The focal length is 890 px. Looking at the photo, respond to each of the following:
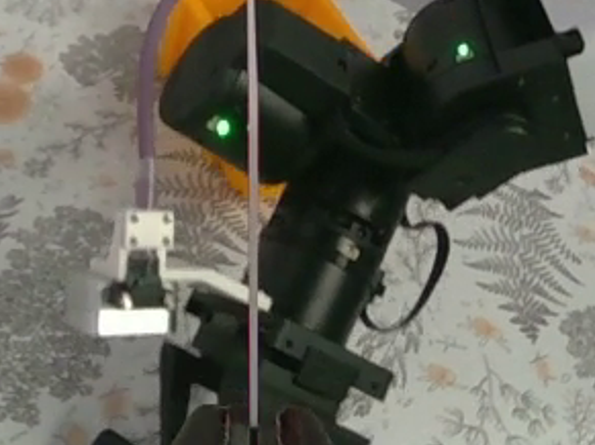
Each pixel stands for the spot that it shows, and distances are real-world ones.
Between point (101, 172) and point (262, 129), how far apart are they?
0.242m

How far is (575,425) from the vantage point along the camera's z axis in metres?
0.572

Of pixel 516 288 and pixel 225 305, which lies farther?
pixel 516 288

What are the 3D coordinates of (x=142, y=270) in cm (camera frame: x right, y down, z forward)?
(-6.5, 1.9, 36.9)

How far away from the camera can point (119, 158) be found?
58.9 centimetres

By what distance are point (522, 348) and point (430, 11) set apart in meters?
0.293

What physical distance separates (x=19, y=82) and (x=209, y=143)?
29.3 centimetres

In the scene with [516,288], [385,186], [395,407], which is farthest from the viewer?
[516,288]

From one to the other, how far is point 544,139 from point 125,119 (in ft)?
1.110

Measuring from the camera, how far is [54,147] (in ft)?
1.885

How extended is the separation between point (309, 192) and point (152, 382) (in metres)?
0.164

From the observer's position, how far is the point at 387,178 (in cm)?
38.4

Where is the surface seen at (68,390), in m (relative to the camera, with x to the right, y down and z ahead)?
(-0.121, 0.088, 0.468)

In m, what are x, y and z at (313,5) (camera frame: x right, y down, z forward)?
(0.012, -0.166, 0.663)

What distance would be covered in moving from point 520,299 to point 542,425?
96 mm

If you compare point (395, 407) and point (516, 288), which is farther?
point (516, 288)

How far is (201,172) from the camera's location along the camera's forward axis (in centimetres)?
60.5

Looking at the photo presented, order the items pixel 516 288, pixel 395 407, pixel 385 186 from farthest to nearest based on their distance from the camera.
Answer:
pixel 516 288 > pixel 395 407 > pixel 385 186

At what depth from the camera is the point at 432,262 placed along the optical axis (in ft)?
2.047

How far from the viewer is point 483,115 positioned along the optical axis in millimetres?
352

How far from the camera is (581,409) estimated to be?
58.2cm

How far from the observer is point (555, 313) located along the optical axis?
63.3cm
